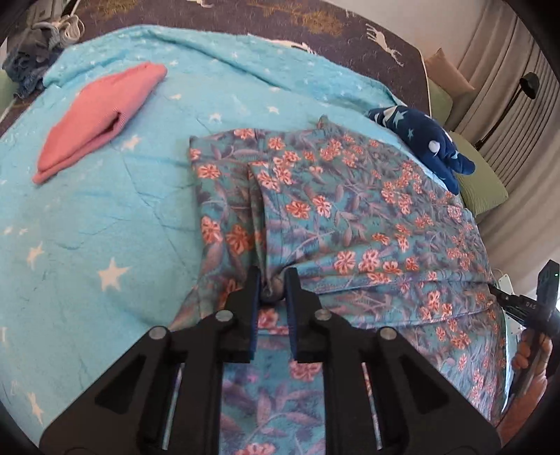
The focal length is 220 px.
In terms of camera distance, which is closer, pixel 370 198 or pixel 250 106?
pixel 370 198

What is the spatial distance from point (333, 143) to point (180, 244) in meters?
0.214

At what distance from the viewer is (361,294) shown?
0.413 feet

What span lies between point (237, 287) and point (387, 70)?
45.10 inches

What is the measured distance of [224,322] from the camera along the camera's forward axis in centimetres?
7.2

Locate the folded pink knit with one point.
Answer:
(102, 116)

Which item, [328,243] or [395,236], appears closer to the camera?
[328,243]

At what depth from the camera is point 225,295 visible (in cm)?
10.2

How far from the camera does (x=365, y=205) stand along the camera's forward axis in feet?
0.605

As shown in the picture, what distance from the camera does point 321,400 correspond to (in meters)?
0.082

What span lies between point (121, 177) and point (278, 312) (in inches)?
6.26

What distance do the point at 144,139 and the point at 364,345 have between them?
0.236 meters

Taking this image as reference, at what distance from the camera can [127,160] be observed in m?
0.159

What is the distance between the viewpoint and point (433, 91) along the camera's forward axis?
2.715 ft

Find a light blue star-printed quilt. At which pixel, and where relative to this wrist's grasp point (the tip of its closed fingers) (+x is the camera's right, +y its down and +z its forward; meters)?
(116, 209), offset (-0.113, -0.044, -0.003)

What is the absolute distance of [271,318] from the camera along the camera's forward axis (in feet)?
0.332

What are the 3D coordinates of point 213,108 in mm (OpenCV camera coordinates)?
(-73, -143, 238)

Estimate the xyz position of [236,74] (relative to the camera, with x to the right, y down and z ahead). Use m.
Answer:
(-0.096, -0.406, 0.484)

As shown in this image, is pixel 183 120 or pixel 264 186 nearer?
pixel 264 186
